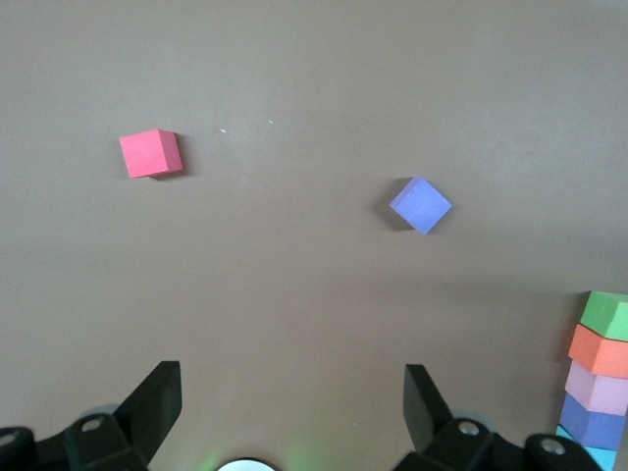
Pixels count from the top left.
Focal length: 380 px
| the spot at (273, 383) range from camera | 67.3 cm |
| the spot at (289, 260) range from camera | 63.0 cm |
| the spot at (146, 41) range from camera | 57.2 cm |
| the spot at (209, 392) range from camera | 68.1 cm |
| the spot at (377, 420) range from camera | 68.0 cm |
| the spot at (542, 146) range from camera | 58.5 cm |
